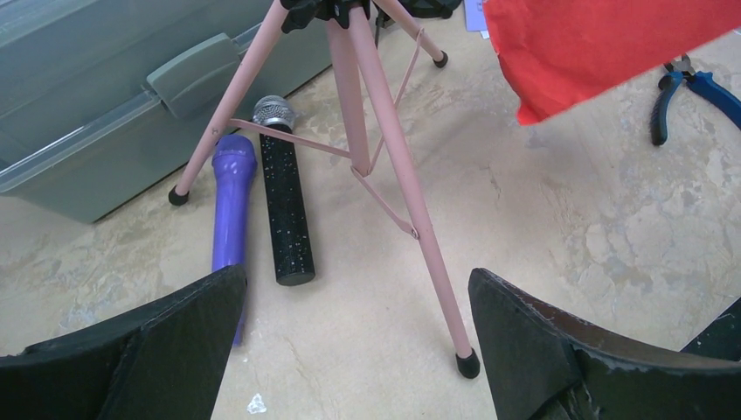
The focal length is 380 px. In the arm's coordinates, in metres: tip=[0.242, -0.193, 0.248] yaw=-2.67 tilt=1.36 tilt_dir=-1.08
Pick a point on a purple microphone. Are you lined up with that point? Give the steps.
Purple microphone: pixel (235, 161)
Where the gripper would land if it went straight down: (385, 362)
Gap right in the picture: about -0.161 m
Gap up in the picture: about 0.202 m
Picture right, in the arm's axes = (cos(yaw), sin(yaw)) = (cos(-2.67), sin(-2.67)) = (-0.891, -0.454)
Picture up, in the arm's axes = (-sin(yaw), cos(yaw)) = (0.454, -0.891)
Move = gap right * picture right + gap up * picture up = -0.161 * (-0.891, -0.454) + 0.202 * (0.454, -0.891) = (0.235, -0.107) m
Goal = tip + move = (0.242, -0.193) + (0.235, -0.107) = (0.477, -0.300) m
Length of the move = sqrt(0.235^2 + (-0.107)^2) = 0.258 m
Lined up (within 0.02 m)? 0.258 >= 0.02, so no
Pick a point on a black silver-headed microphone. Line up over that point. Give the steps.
Black silver-headed microphone: pixel (273, 115)
Where the gripper would land if it went straight down: (385, 362)
Gap right in the picture: about -0.125 m
Gap up in the picture: about 0.264 m
Picture right, in the arm's axes = (cos(yaw), sin(yaw)) = (cos(-2.67), sin(-2.67)) = (-0.891, -0.454)
Picture up, in the arm's axes = (-sin(yaw), cos(yaw)) = (0.454, -0.891)
Move = gap right * picture right + gap up * picture up = -0.125 * (-0.891, -0.454) + 0.264 * (0.454, -0.891) = (0.231, -0.178) m
Goal = tip + move = (0.242, -0.193) + (0.231, -0.178) = (0.473, -0.371) m
Length of the move = sqrt(0.231^2 + (-0.178)^2) = 0.292 m
Lined up to begin with (within 0.02 m)? 0.292 >= 0.02, so no
